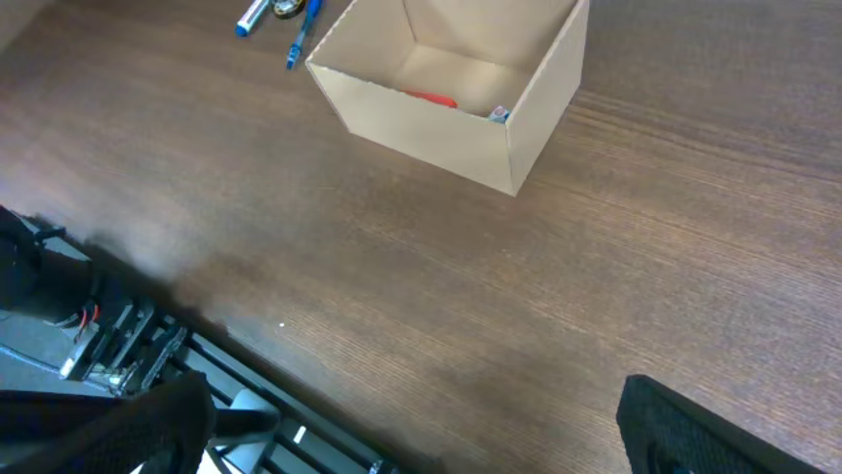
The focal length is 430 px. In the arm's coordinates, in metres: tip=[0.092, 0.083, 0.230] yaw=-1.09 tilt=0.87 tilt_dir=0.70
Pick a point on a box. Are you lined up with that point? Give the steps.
Box: pixel (490, 53)
Where the gripper would land, going straight down: (500, 413)
Offset right in the picture: about 0.015 m (as if seen from straight overhead; perspective puts the point's pixel left of the landing spot)
Offset up in the picture: about 0.337 m
Picture right, in the arm's axes = (cos(yaw), sin(yaw)) = (cos(-1.09), sin(-1.09)) = (0.462, -0.887)
Picture up, in the arm's axes = (-sin(yaw), cos(yaw)) = (0.887, 0.462)
Move = offset right * picture right + offset up * picture up = 0.015 * (0.462, -0.887) + 0.337 * (0.887, 0.462) = (0.306, 0.142) m
Goal = tip + move = (0.092, 0.083) + (0.306, 0.142) = (0.398, 0.225) m
Distance to move = sqrt(0.306^2 + 0.142^2) = 0.337 m
Lined up (within 0.02 m)? 0.337 >= 0.02, so no
